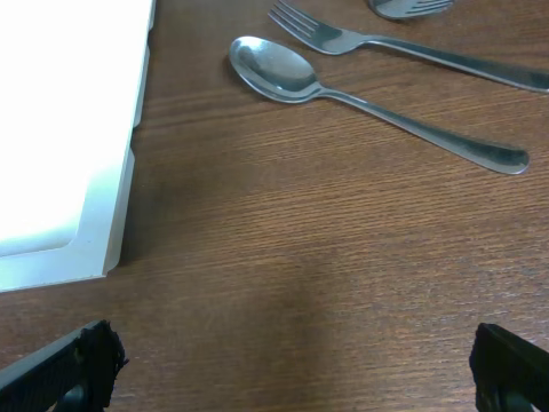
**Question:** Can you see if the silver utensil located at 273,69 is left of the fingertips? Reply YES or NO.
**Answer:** YES

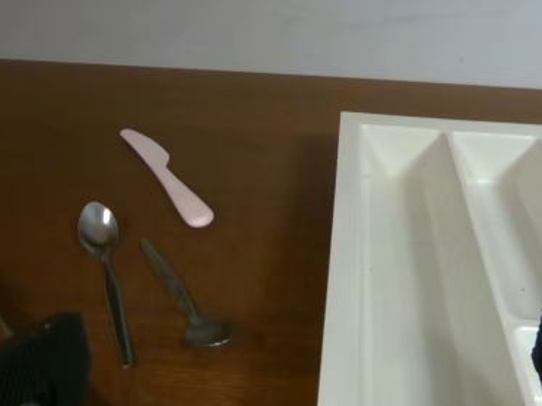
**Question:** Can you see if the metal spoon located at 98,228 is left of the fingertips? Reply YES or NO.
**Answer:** YES

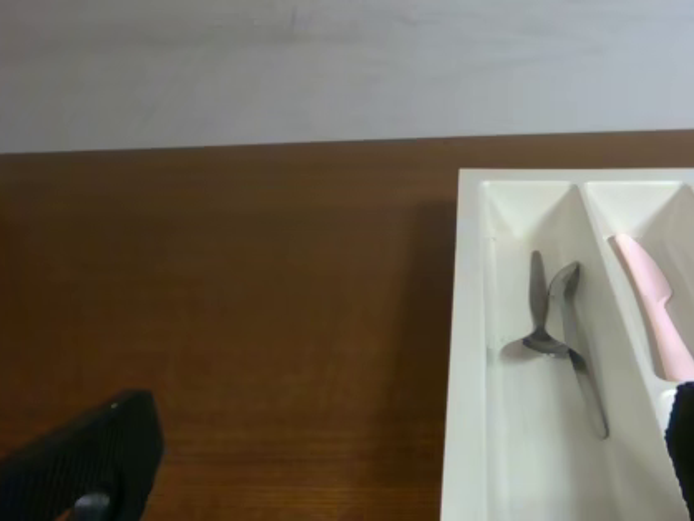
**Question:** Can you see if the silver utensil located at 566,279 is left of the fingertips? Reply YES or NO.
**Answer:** NO

